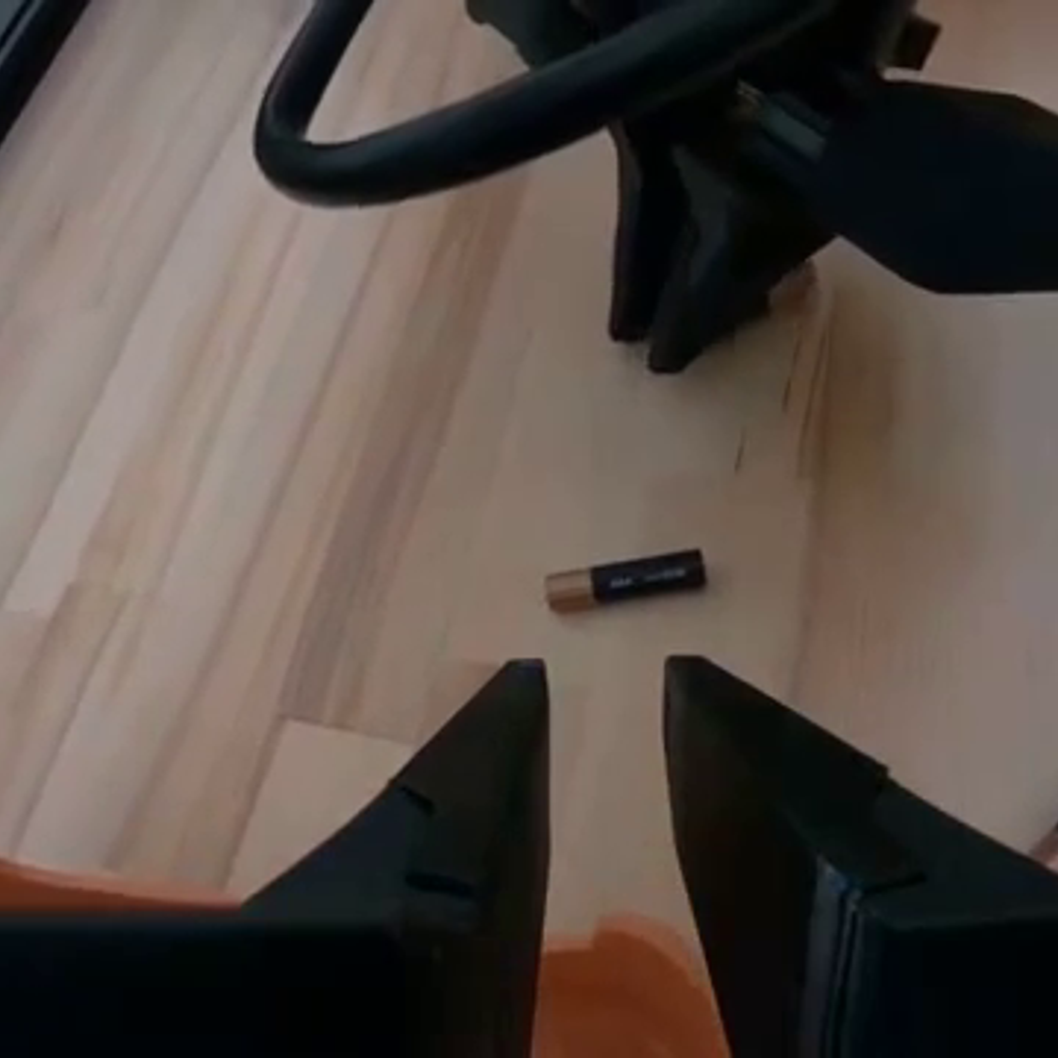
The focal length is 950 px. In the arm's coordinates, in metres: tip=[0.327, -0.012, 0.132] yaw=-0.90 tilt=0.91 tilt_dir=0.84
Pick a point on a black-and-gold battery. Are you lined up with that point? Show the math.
Black-and-gold battery: at (580, 589)
Spot straight below the gripper: (675, 912)
Offset right in the image ≈ -0.018 m
Offset up in the image ≈ 0.082 m
Image right, in the arm's axes = (cos(yaw), sin(yaw)) = (cos(-0.90), sin(-0.90)) = (0.622, -0.783)
Image up, in the arm's axes = (-sin(yaw), cos(yaw)) = (0.783, 0.622)
Move = offset right · image right + offset up · image up = -0.018 · (0.622, -0.783) + 0.082 · (0.783, 0.622) = (0.053, 0.065) m
Goal = tip + move = (0.327, -0.012) + (0.053, 0.065) = (0.380, 0.053) m
Distance to move = √(0.053² + 0.065²) = 0.084 m
Lined up (within 0.02 m)? 0.084 ≥ 0.02, so no
